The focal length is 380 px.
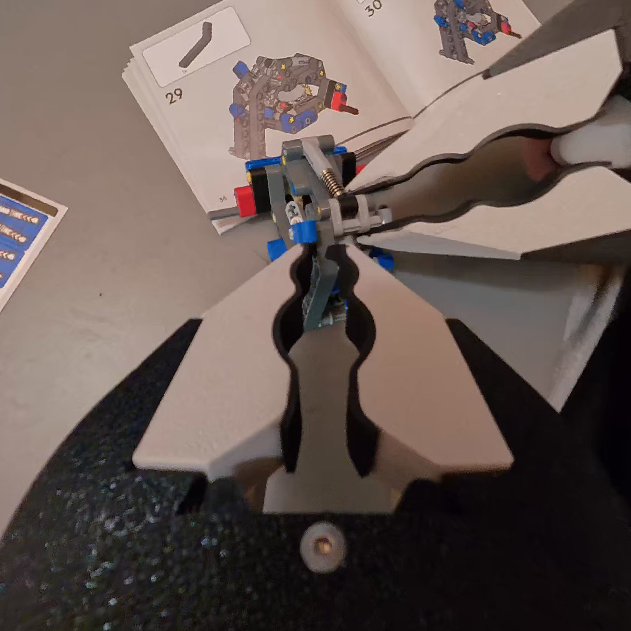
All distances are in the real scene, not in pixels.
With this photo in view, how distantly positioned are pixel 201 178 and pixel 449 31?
0.178 metres

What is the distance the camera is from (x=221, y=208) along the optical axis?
19.8cm

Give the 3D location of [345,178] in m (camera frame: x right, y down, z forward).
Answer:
(0.015, -0.067, 0.177)

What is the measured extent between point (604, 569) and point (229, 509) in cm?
5.3

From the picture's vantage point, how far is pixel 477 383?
80 mm

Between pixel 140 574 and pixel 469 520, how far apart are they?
4.6cm

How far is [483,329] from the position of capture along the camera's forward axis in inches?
8.41

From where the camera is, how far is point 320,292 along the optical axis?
16.5 cm

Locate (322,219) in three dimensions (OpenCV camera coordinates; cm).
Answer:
(0.3, -3.9, 14.8)

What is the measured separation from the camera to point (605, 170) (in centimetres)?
12.5

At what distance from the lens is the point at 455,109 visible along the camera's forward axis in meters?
0.129

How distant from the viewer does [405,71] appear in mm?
211

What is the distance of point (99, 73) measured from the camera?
19.7cm

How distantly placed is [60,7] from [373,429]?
27.2cm

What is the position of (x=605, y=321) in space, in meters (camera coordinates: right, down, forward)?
(0.198, 0.003, 0.253)

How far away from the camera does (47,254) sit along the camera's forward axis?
185 mm
